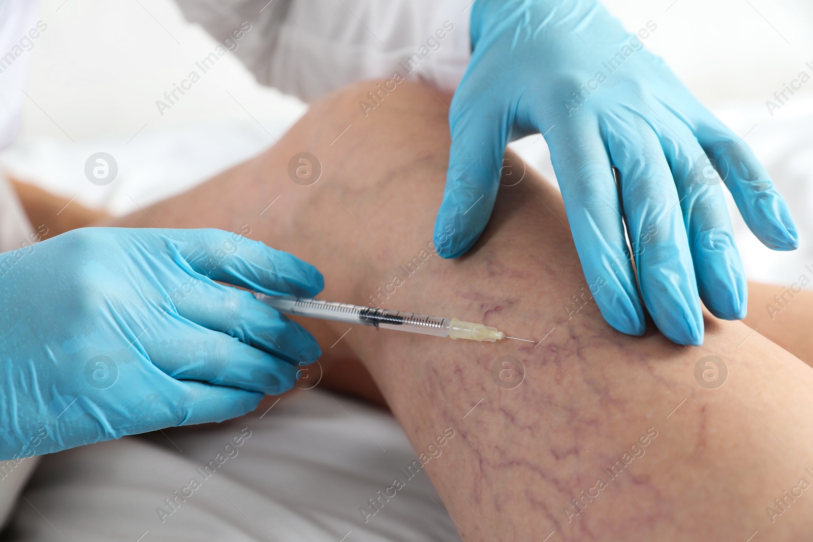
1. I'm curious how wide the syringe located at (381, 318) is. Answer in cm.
0.6 cm
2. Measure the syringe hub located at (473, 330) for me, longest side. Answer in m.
0.018 m
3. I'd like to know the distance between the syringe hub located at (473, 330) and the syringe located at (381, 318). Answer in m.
0.036 m
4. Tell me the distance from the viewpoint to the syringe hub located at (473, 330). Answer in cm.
20.4 cm
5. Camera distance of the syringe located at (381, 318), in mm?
224 mm
